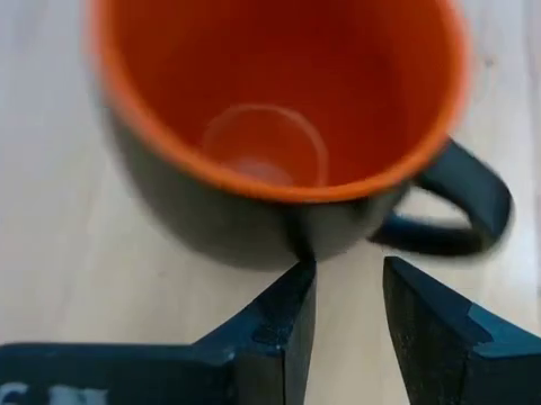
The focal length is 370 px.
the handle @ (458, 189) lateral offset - right: 28 mm
